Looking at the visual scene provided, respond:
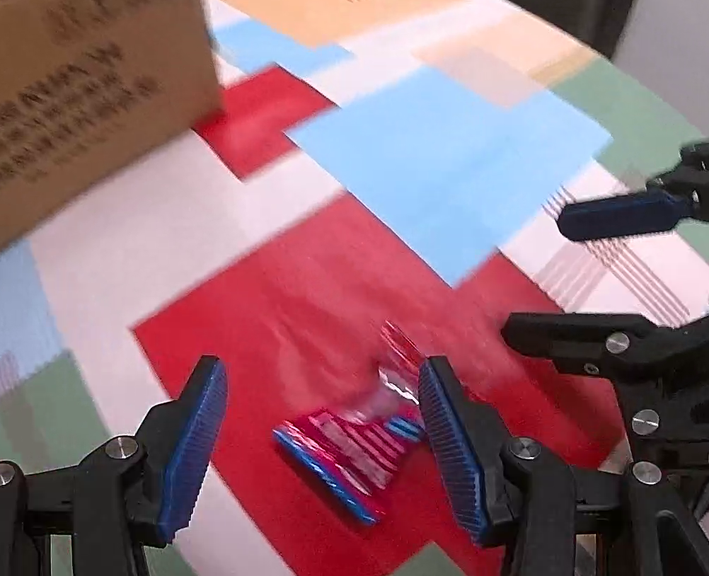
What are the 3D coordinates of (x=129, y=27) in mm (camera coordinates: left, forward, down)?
(126, 189, -146)

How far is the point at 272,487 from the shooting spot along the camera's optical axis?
178mm

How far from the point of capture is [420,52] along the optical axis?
1.131ft

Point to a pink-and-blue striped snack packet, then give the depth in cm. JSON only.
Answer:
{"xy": [352, 452], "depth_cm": 16.8}

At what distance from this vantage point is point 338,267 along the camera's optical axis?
234 millimetres

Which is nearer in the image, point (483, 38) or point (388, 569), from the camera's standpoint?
point (388, 569)

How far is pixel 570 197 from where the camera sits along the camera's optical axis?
26.8 centimetres

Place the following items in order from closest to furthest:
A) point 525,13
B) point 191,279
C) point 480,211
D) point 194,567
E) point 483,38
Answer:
point 194,567 → point 191,279 → point 480,211 → point 483,38 → point 525,13

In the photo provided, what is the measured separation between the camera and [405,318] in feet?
0.724

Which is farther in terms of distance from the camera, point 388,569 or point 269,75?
point 269,75

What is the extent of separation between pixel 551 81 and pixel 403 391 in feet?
1.062

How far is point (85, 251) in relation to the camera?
0.232m

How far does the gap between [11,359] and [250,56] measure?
1.006 feet

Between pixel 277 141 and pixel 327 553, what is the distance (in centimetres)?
24.8

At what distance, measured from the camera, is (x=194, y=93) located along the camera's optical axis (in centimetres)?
25.9

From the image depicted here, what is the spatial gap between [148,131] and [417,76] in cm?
21.6

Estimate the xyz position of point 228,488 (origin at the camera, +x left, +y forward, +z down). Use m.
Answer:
(0.055, 0.177, 0.092)

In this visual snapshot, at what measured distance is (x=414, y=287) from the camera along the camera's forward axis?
23.0 cm
